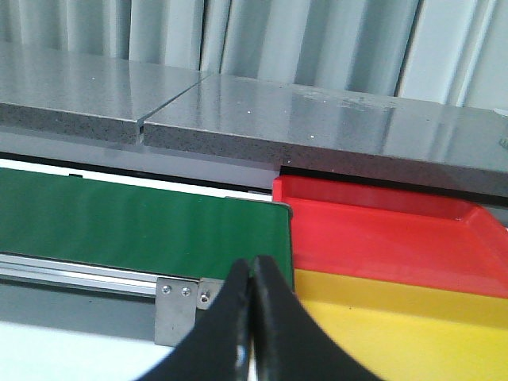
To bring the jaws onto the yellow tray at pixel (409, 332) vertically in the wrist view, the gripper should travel 20 cm down.
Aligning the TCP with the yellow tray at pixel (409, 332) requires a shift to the right.
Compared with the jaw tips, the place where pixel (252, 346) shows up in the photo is lower.
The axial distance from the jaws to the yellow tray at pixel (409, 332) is 21 cm.
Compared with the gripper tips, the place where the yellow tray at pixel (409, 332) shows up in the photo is lower.
